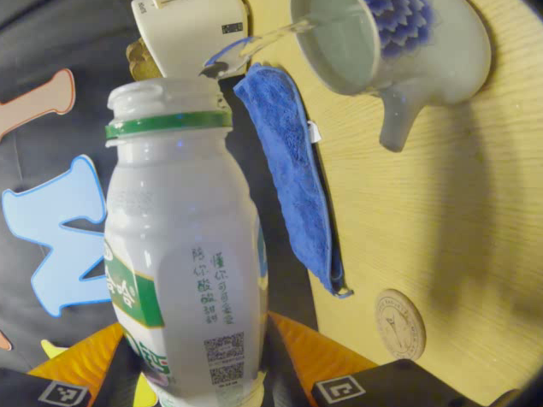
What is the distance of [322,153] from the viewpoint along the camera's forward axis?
0.350m

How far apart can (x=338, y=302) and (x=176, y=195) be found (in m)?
0.466

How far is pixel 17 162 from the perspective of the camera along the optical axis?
0.439 metres

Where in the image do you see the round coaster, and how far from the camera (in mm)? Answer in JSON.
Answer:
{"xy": [400, 324], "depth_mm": 261}

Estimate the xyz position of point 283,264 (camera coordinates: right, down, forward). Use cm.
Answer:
(3.1, 15.2, 59.5)

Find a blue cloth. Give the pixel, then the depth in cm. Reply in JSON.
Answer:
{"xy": [289, 177], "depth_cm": 39.0}

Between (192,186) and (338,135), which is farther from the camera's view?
(338,135)

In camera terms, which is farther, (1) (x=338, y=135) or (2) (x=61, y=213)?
(2) (x=61, y=213)

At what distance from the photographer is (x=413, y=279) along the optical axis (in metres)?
0.232

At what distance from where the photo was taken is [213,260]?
78mm

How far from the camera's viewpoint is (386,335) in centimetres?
29.8

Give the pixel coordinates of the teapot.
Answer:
[387, 40]

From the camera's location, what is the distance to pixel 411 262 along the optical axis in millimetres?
233

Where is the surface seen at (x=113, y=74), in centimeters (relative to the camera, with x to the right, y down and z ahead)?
(-32.2, -32.4, 45.8)

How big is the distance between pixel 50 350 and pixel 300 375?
0.858 meters

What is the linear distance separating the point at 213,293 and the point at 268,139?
0.372 metres

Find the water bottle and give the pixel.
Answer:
(182,245)

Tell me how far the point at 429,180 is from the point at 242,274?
0.169 meters

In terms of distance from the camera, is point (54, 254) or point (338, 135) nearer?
point (338, 135)

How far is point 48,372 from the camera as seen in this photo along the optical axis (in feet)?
0.183

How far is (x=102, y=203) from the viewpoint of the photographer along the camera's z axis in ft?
1.596
